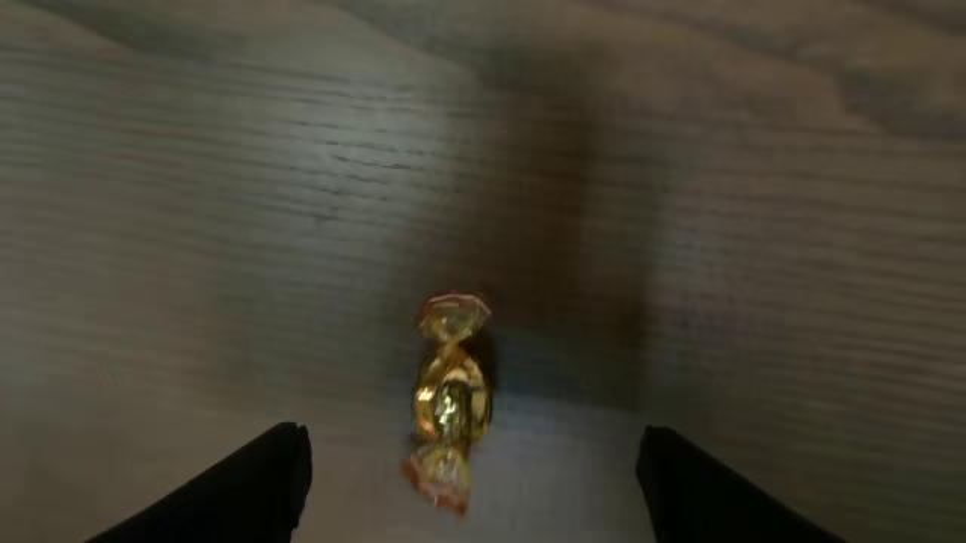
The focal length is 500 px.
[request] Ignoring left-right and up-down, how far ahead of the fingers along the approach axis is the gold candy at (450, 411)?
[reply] around 0.012 m
